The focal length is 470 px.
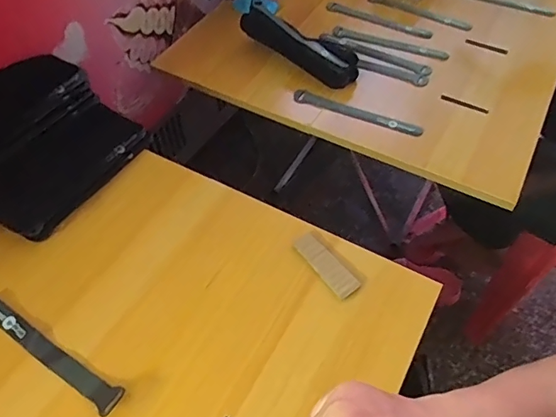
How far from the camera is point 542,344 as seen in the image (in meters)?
1.058

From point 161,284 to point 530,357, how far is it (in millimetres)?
933

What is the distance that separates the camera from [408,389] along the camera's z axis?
0.902m

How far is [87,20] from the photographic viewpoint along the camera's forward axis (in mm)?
690

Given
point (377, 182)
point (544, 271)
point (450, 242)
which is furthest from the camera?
point (377, 182)

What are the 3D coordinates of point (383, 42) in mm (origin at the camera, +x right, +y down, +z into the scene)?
(190, -298, 845)

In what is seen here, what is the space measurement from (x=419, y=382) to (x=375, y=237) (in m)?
0.441

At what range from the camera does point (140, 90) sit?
0.852 meters

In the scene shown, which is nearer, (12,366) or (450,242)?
(12,366)

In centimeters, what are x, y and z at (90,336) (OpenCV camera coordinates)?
(-18.4, 12.6, 46.2)

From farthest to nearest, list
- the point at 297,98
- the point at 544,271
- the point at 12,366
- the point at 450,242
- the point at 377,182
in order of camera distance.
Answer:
the point at 377,182 > the point at 450,242 > the point at 544,271 > the point at 297,98 > the point at 12,366

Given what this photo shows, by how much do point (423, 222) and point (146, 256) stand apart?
2.888 ft

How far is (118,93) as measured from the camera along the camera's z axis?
814 mm

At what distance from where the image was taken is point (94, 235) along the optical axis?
1.732 feet

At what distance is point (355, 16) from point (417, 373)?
700mm

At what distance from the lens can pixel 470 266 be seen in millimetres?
1146

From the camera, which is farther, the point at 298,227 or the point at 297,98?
the point at 297,98

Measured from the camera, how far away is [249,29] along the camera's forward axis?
2.591 ft

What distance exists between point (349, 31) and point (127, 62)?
1.302 ft

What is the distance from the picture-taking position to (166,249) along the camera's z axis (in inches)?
19.65

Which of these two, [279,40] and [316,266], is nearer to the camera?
[316,266]

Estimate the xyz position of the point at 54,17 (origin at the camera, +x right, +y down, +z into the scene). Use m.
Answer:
(-0.302, -0.258, 0.640)

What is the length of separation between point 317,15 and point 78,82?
1.642 ft
